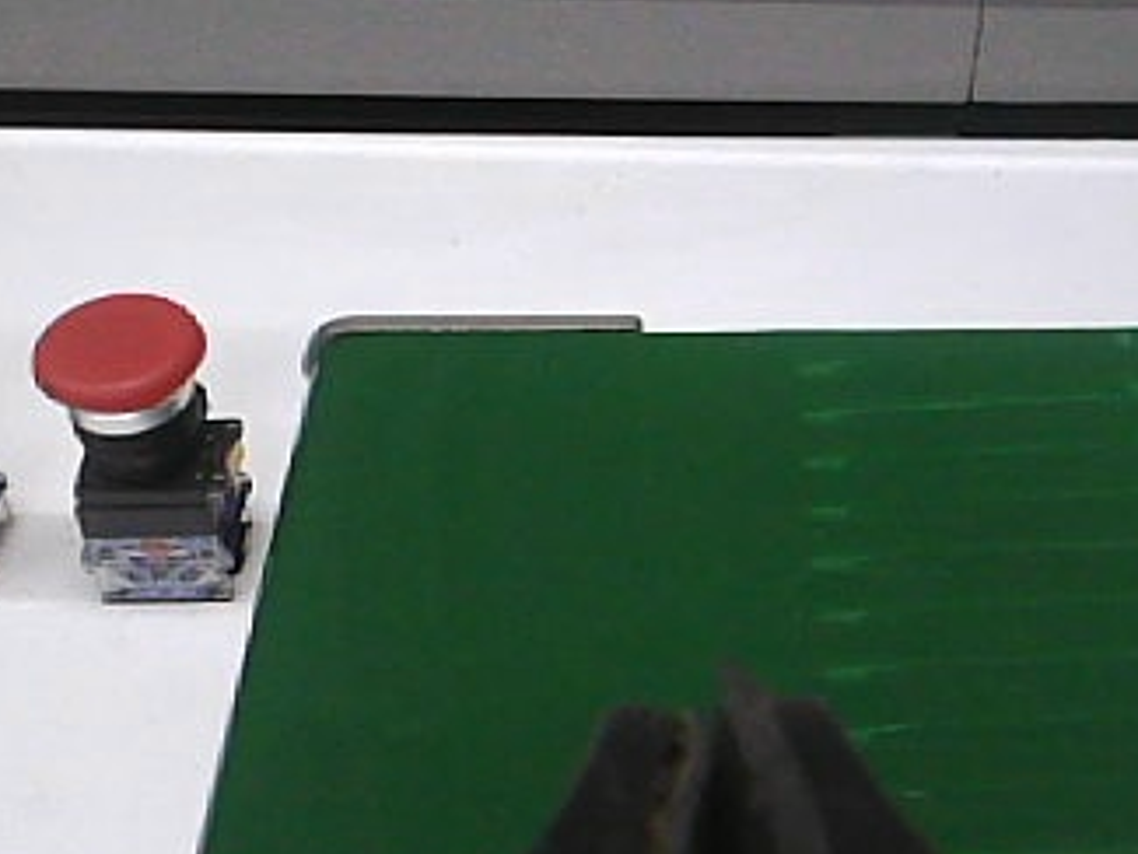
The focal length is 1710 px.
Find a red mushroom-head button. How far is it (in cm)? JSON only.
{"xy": [120, 351], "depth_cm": 39.6}
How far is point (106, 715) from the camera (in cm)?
41.2
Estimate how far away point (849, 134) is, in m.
0.610
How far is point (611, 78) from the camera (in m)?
0.589
